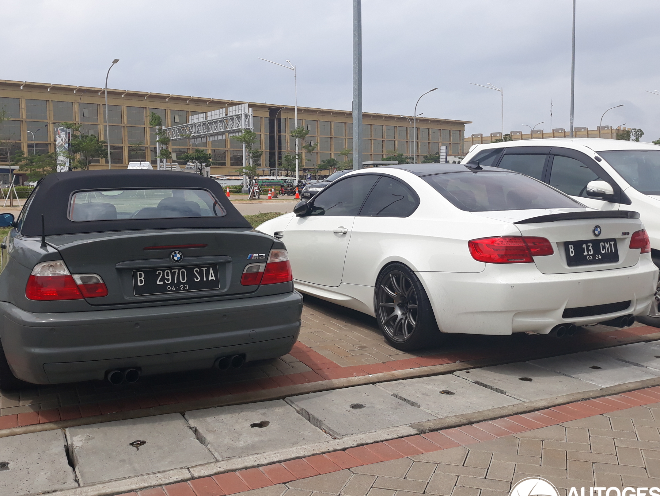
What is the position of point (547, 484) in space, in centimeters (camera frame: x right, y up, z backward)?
(101, -110, -306)

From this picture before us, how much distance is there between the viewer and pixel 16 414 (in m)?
3.84

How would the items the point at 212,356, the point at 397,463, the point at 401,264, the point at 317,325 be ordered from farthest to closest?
the point at 317,325, the point at 401,264, the point at 212,356, the point at 397,463

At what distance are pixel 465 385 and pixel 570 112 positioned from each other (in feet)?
78.5

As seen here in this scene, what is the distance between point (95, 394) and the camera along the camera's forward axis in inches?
166

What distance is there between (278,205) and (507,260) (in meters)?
27.0

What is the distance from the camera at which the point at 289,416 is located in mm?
3879

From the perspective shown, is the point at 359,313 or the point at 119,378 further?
the point at 359,313

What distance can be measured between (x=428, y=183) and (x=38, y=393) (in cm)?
338

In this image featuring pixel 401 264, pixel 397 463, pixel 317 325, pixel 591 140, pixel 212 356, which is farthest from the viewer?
pixel 591 140

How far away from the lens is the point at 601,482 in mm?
3082

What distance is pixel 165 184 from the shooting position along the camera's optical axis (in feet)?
15.4

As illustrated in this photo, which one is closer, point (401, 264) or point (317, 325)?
point (401, 264)

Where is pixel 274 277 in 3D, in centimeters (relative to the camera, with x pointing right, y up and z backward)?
(-36, -19, -419)

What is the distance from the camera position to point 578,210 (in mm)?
4911

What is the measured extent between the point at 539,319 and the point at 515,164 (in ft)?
11.0

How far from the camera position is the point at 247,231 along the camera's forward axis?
170 inches

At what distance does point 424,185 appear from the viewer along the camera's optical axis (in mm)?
5480

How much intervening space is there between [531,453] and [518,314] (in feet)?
4.34

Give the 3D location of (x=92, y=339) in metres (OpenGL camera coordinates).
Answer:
(-1.31, -0.50, -3.53)

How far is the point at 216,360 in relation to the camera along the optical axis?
3.92 metres

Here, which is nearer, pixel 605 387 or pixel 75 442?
pixel 75 442

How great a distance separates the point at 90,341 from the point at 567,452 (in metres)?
2.60
